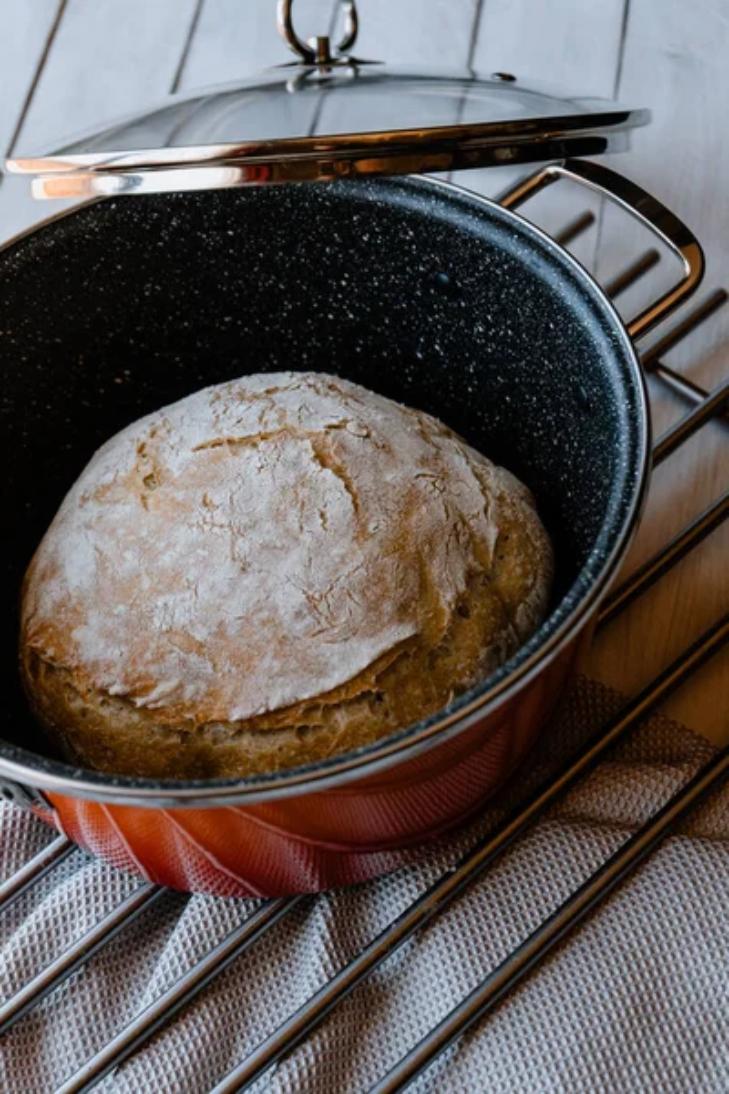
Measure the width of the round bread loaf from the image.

204 millimeters, roughly.

